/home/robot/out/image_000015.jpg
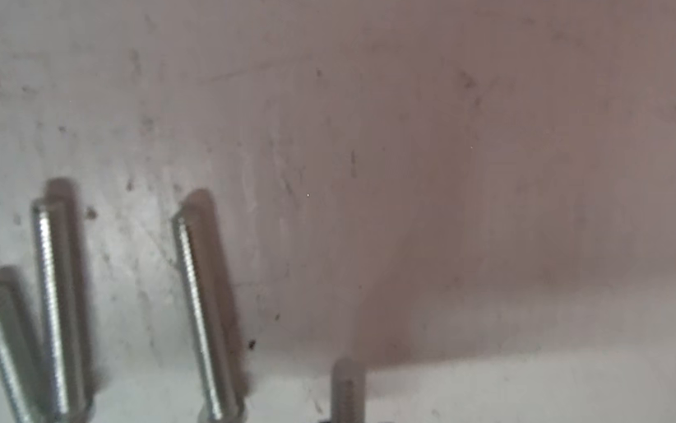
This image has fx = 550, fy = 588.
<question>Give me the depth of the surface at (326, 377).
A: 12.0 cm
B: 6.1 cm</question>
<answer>A</answer>
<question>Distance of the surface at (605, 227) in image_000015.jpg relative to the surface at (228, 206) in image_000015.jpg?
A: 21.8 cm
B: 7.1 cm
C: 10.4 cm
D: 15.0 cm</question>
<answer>B</answer>
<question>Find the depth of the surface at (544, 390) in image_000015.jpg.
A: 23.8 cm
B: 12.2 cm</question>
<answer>B</answer>
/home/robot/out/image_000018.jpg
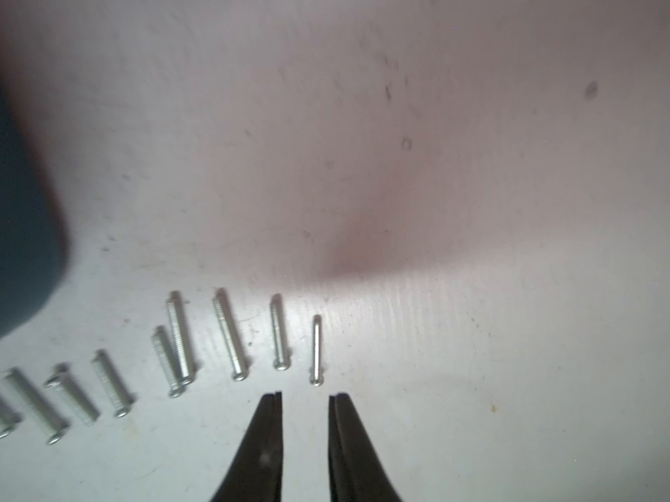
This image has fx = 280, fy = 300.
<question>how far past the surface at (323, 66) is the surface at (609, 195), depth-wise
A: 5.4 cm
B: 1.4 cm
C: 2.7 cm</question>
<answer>C</answer>
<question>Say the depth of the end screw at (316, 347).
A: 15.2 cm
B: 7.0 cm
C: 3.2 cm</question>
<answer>A</answer>
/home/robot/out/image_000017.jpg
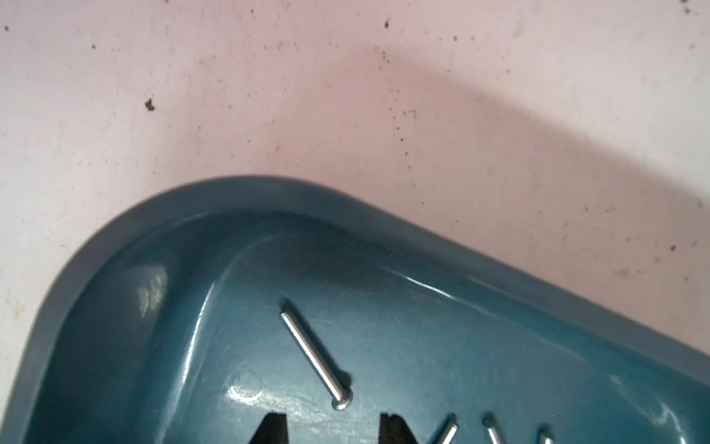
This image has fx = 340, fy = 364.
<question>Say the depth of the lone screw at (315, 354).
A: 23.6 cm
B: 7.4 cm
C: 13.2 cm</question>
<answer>C</answer>
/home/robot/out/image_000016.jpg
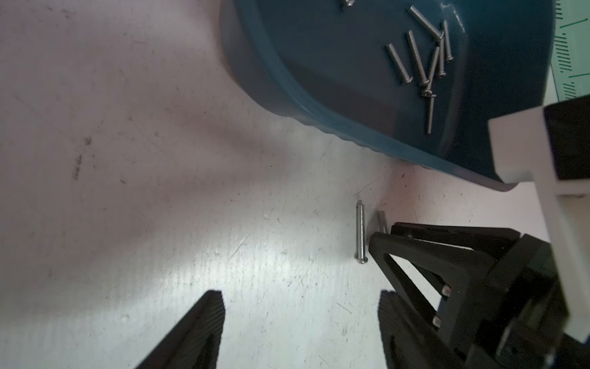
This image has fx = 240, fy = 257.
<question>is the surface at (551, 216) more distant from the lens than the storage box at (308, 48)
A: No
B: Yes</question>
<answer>A</answer>
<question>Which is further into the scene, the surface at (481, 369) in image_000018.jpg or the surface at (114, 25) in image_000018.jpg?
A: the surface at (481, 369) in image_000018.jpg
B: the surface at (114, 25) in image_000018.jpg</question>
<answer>A</answer>
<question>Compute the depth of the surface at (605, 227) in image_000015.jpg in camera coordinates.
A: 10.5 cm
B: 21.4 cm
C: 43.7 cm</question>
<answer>A</answer>
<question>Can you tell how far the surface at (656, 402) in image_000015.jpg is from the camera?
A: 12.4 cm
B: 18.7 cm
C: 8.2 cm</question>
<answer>A</answer>
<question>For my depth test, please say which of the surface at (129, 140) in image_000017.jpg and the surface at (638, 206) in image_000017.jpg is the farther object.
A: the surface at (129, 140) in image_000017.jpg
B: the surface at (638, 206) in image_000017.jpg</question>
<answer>B</answer>
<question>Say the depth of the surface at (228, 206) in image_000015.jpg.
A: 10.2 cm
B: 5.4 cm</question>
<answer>A</answer>
